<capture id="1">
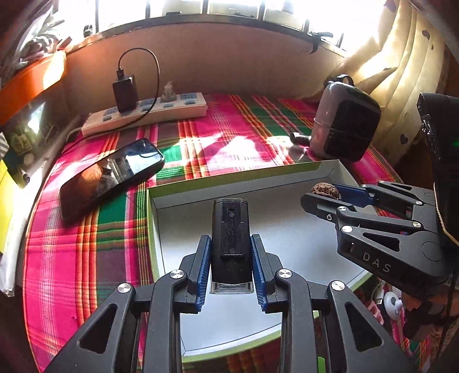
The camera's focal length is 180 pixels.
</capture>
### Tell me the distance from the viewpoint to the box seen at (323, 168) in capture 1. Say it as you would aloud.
Two hundred thirteen millimetres.

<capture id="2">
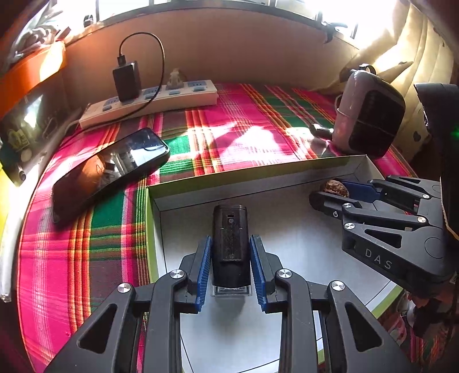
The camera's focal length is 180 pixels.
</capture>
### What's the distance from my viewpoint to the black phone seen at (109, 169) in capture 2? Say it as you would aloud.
One hundred fifty-nine millimetres.

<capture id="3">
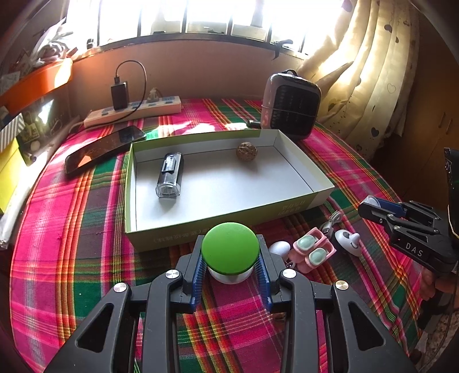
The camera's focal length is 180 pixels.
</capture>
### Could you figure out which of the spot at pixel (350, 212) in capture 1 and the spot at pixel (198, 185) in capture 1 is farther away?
The spot at pixel (198, 185) in capture 1.

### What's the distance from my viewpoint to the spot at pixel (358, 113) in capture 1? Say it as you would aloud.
One hundred eighty-eight millimetres.

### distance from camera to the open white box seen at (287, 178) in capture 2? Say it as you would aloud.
One hundred fifty-seven millimetres.

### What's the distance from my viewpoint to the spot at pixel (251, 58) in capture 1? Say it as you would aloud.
Three hundred fifty-four millimetres.

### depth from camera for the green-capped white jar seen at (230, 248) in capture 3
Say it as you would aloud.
Ninety-six millimetres.

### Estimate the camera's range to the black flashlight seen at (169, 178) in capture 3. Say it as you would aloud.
One hundred ninety-two millimetres.

